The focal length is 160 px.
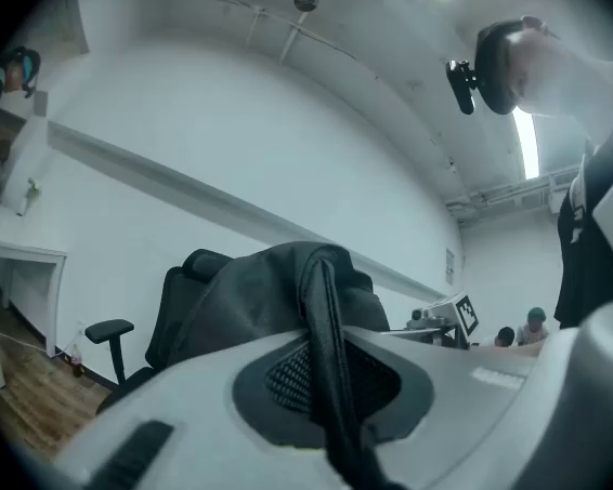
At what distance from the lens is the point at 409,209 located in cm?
163.4

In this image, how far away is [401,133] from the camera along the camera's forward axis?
1.561 m

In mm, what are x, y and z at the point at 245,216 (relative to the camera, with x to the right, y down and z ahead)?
(-420, -194, 1087)

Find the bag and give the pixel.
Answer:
(246,299)

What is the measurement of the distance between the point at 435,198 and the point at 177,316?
319.5cm

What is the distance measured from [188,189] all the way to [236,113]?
64.7 cm

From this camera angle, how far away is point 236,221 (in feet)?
3.469

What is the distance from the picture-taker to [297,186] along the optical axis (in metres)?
1.072

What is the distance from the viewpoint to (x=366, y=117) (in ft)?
5.104

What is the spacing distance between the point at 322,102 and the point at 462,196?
2.473 m

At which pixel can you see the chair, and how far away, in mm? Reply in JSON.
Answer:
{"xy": [169, 305], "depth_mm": 736}

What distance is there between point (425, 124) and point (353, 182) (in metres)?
1.245

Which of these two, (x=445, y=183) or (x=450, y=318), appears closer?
(x=450, y=318)

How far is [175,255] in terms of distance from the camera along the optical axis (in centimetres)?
86.1

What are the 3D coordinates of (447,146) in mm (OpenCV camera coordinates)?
(1691, -1226, 1410)

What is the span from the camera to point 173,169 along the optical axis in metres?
0.770

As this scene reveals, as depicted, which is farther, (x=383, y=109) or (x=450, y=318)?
(x=383, y=109)

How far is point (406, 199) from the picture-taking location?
1.633m

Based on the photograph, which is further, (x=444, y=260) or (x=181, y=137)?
(x=444, y=260)
